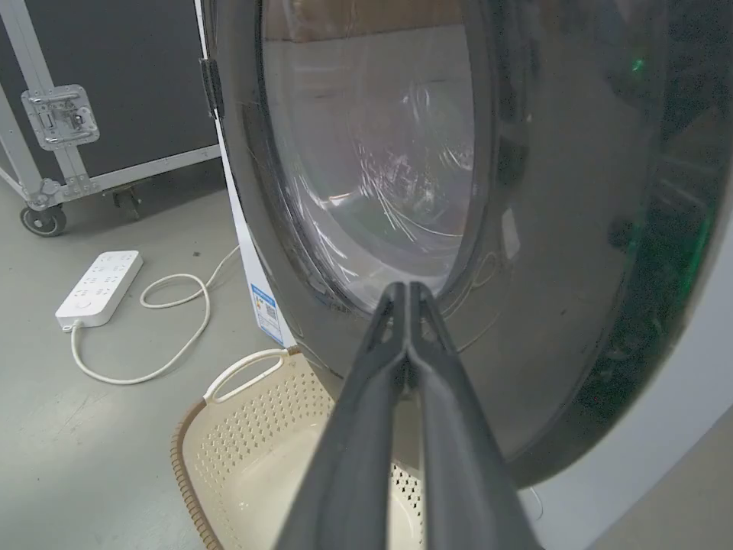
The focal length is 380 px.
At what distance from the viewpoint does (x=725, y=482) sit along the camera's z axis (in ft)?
1.69

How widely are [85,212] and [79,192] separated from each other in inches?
11.65

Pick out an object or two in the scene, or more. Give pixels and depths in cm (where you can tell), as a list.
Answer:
- door [568,268]
- black wheeled case [103,69]: 89.7 cm

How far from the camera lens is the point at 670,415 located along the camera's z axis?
0.26m

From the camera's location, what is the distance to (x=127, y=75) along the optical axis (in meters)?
0.94

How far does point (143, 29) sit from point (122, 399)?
855 mm

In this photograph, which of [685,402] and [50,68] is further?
[50,68]

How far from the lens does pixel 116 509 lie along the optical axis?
1.701ft

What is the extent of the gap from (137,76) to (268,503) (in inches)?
40.04

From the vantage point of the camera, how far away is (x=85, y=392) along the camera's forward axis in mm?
672

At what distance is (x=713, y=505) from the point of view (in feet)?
1.61

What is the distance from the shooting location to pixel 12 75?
78.2 centimetres

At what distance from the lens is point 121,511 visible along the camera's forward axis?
517 millimetres

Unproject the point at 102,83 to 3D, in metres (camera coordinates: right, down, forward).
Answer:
(-0.623, -0.452, 0.908)

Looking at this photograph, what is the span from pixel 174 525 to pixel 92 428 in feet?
0.77

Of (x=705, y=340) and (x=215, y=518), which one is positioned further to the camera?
(x=215, y=518)

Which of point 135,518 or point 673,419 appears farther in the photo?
point 135,518

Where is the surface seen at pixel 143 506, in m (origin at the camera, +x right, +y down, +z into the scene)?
(-0.303, 0.314, 0.522)
